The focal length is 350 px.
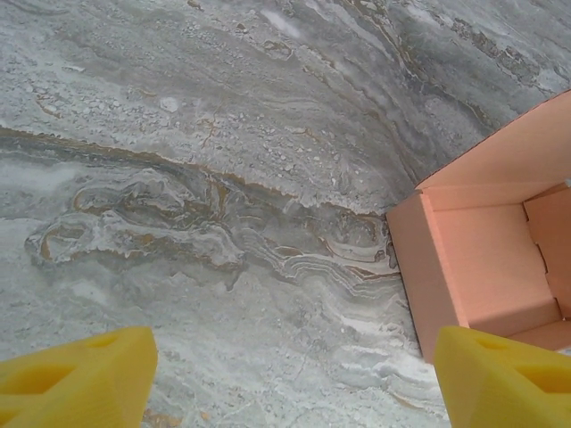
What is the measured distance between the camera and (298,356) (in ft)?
0.645

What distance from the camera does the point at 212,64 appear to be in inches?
9.12

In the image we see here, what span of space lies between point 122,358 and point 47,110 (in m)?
0.168

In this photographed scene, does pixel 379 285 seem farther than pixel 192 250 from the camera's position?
Yes

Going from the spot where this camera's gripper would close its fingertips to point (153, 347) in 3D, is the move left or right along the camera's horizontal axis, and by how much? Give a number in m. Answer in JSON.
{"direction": "left", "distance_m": 0.038}

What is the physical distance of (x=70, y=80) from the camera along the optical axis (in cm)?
19.5

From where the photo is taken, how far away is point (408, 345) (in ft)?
0.735

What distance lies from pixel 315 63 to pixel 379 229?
13.4 cm

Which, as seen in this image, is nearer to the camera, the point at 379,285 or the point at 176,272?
the point at 176,272

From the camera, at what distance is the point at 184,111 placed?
0.703 ft

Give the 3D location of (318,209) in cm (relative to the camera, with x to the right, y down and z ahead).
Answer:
(1.8, -0.3, 22.9)

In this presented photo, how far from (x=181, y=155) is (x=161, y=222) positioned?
42mm

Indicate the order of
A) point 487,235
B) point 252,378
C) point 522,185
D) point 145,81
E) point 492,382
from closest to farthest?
point 492,382
point 252,378
point 145,81
point 522,185
point 487,235

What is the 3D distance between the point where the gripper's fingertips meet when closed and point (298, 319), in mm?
113

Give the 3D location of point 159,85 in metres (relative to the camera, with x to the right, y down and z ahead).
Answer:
(-0.080, -0.079, 0.214)

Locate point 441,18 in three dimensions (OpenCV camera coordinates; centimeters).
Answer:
(15.0, -19.4, 34.3)

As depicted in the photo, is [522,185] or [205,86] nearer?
[205,86]

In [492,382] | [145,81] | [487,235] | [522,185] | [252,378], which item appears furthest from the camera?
[487,235]

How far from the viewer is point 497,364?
68 millimetres

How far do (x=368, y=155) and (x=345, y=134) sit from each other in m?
0.023

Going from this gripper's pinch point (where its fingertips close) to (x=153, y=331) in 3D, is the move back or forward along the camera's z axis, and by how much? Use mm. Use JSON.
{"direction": "forward", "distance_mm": 81}

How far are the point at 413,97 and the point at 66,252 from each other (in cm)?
27.4

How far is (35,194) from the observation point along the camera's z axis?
172 millimetres

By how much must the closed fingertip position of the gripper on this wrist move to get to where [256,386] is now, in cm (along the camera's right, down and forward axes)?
(-1.9, 5.6, 9.1)

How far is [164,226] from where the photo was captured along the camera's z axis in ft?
0.626

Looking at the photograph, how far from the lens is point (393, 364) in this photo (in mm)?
216
